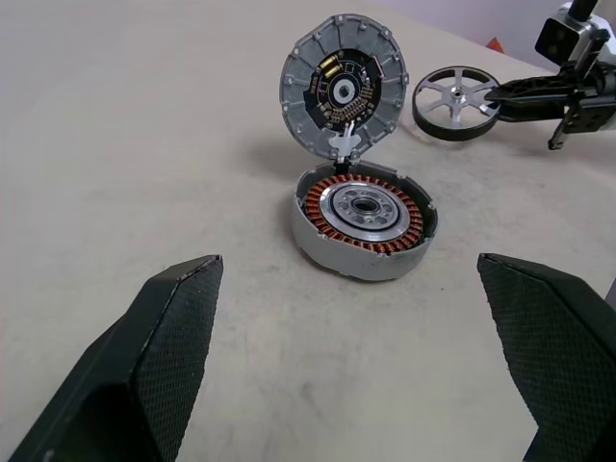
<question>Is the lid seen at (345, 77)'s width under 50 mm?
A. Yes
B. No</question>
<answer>B</answer>
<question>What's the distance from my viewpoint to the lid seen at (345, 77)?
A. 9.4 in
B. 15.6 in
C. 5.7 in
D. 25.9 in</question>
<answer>A</answer>
